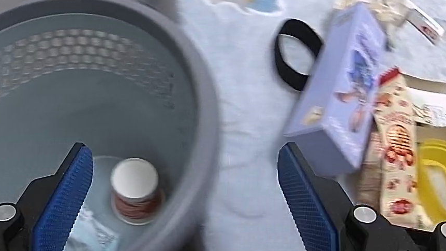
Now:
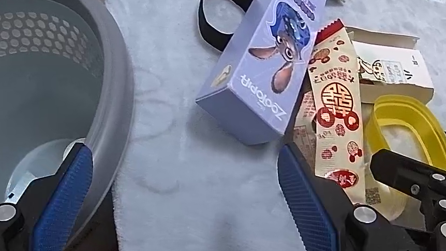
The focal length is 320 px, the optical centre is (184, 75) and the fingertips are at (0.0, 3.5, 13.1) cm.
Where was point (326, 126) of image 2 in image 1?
[391, 162]
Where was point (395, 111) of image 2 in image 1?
[434, 154]
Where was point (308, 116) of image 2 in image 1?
[377, 153]
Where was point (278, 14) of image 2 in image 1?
[353, 61]
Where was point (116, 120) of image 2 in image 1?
[213, 150]
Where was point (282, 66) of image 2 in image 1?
[357, 108]
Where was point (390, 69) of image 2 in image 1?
[435, 113]
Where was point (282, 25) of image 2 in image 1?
[357, 72]
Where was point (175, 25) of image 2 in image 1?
[251, 60]
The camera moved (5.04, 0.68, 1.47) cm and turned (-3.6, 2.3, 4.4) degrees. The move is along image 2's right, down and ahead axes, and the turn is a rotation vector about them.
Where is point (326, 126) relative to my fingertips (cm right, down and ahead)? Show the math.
In image 1: (391, 162)
Lens distortion: too large to triangulate
Depth by eye ≈ 15.7 cm
Right of the camera ≈ 7.6 cm
Down from the camera ≈ 2.7 cm
Offset = (right, down, depth) - fingertips = (7.6, 2.7, 15.7) - (0.0, 3.5, 13.1) = (7.6, -0.8, 2.6) cm
Would closing now pinch that exact spot? no
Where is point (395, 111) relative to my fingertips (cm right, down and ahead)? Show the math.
In image 1: (434, 154)
Lens distortion: too large to triangulate
Depth by eye ≈ 18.4 cm
Right of the camera ≈ 14.4 cm
Down from the camera ≈ 2.5 cm
Offset = (right, down, depth) - fingertips = (14.4, 2.5, 18.4) - (0.0, 3.5, 13.1) = (14.4, -1.0, 5.3) cm
Would closing now pinch that exact spot? no
